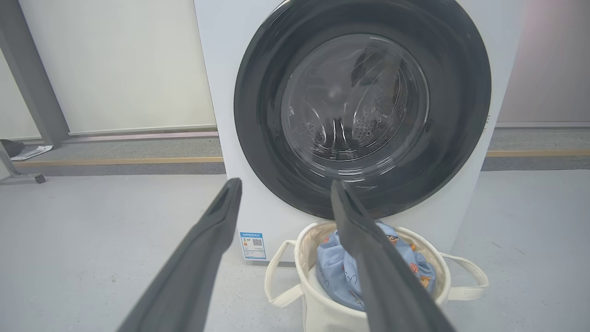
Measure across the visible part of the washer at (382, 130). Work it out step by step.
Real size ≈ 58.7 cm
Edge pixels: (218, 130), (492, 130)
Size in the image = 492 − 218 = 274 px
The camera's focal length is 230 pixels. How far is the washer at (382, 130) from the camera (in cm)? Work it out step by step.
Depth = focal length × real size ÷ size in the image = 230 × 58.7 ÷ 274 = 49.3 cm
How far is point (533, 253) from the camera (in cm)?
68.1
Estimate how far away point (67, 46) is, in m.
1.33
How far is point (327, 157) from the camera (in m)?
0.55
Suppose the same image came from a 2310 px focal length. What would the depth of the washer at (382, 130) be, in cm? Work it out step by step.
Depth = focal length × real size ÷ size in the image = 2310 × 58.7 ÷ 274 = 494.9 cm
